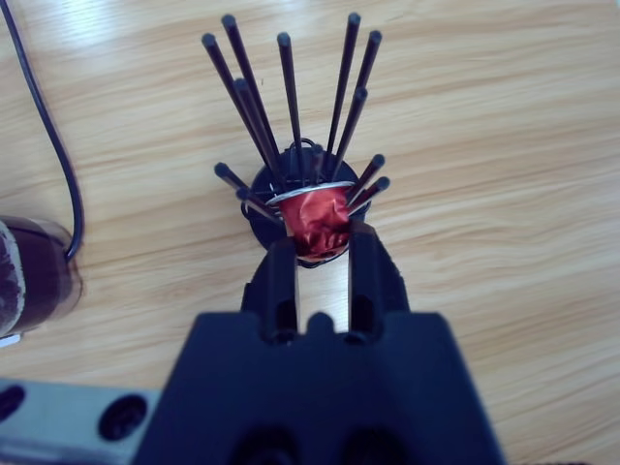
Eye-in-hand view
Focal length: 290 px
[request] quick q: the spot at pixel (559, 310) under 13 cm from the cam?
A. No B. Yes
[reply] A
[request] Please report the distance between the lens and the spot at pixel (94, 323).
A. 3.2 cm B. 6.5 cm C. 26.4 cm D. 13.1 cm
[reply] C
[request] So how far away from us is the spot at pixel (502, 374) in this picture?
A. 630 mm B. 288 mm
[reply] B
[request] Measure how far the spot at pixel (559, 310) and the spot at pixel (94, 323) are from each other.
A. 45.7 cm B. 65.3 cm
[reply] A
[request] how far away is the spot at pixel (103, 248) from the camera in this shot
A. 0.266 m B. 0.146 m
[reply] A
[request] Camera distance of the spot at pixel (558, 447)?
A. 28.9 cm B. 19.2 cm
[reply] A
